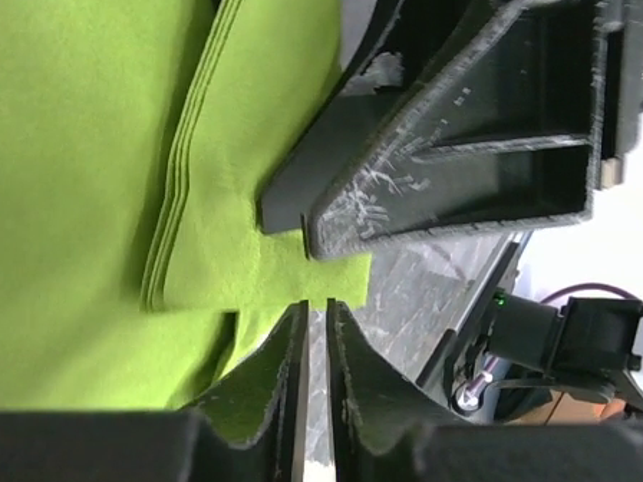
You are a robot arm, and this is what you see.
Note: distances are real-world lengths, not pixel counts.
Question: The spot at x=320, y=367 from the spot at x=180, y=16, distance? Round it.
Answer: 7 in

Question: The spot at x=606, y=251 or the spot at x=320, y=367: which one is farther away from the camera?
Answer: the spot at x=606, y=251

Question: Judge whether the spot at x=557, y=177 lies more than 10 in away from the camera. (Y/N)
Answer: N

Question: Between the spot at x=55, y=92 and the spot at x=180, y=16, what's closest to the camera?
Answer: the spot at x=55, y=92

